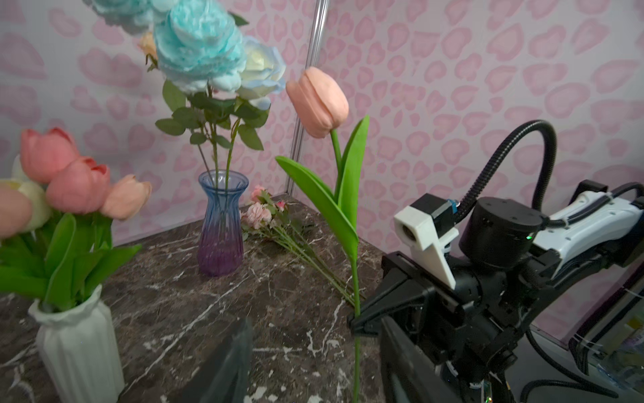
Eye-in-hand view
Q: The white vase stays where it is. Does the pink tulip located at <79, 188> need to move up or down in the image to get there?
A: down
Q: gripper left or right of the pink tulip located at <79, 188>?
A: right
Q: If the gripper moves to the left, does it get farther from the white vase? Return a boolean.
A: false
Q: Which way along the image's horizontal axis does the pink tulip located at <79, 188> need to go to meet the salmon-pink tulip located at <316, 95>? Reply with left or right.
A: right
Q: relative to the camera, is the salmon-pink tulip located at <316, 95> farther or closer than the white vase?
A: closer
Q: Vertically in the image, from the salmon-pink tulip located at <316, 95> to the white vase: up or down?
A: down
